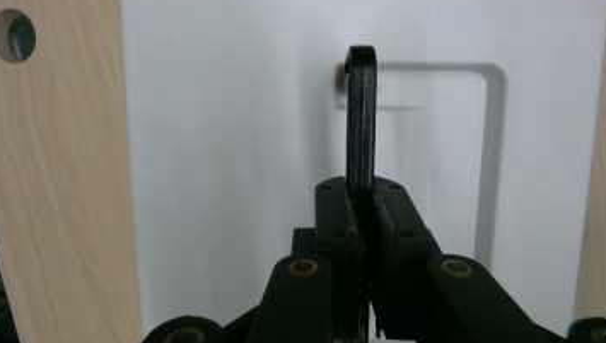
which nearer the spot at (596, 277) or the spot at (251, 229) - The spot at (251, 229)
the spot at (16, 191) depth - 39.3 cm
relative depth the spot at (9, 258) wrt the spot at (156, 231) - 26.5 cm
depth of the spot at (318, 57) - 11.6 cm
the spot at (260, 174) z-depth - 13.0 cm
